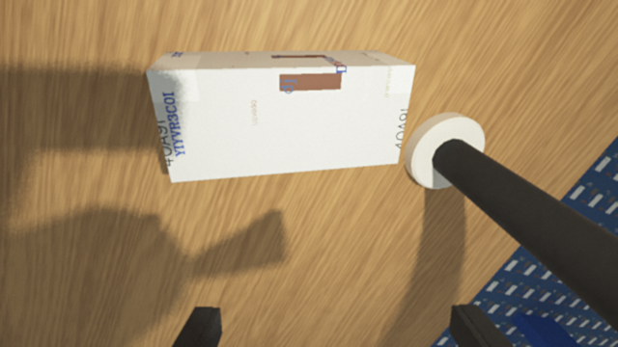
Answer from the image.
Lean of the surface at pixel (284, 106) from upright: 90°
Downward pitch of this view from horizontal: 58°
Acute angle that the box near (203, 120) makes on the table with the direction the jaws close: 1°
